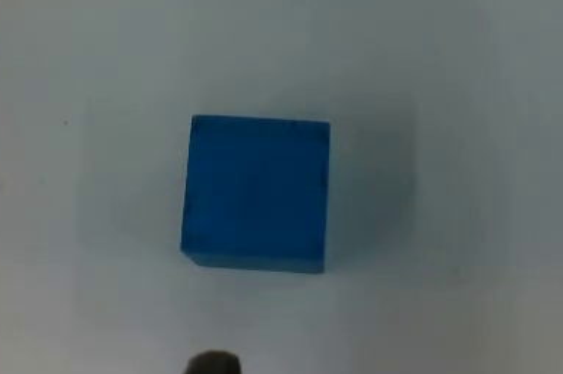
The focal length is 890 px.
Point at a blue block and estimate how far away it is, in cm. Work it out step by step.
Pixel: (256, 193)
Edges: (185, 188), (328, 198)
Size in pixels = √((328 - 185)² + (198 - 188)²) = 143 px
Actual size ≈ 5.0 cm
Distance = focal length · actual size / size in pixels = 890 · 5.0 / 143 = 31.1 cm
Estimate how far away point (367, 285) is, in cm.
35.1
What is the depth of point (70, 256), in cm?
36.0
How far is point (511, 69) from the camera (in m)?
0.369
